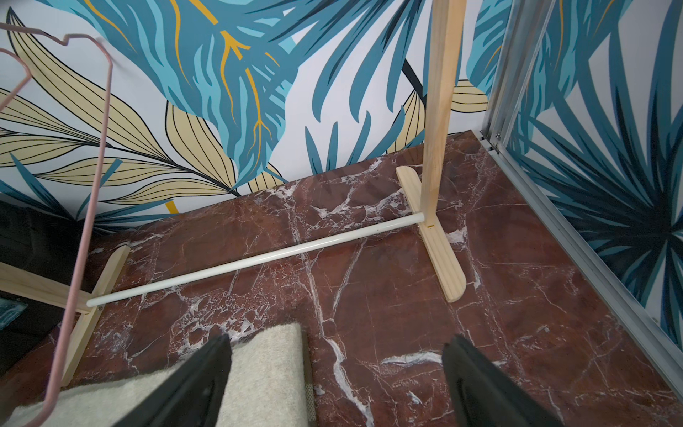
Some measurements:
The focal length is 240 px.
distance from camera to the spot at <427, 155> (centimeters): 27
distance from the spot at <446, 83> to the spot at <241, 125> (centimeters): 34
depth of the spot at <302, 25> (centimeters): 33
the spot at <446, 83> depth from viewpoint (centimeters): 20
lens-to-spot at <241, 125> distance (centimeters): 42
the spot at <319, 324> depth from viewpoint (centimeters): 33
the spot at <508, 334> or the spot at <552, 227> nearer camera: spot at <508, 334>
